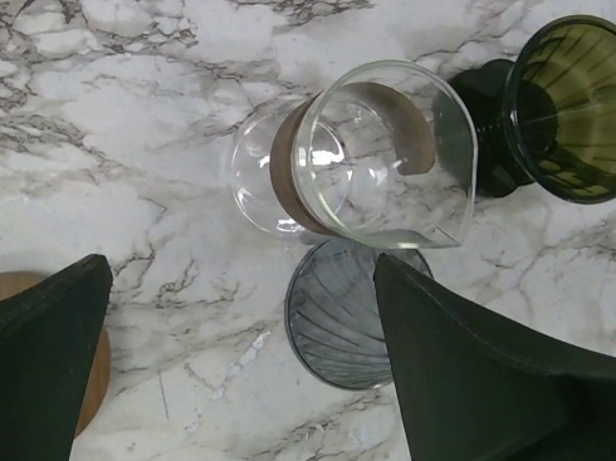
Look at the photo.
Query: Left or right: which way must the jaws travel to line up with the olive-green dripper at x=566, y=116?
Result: Right.
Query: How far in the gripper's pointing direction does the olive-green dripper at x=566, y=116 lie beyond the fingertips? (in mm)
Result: 172 mm.
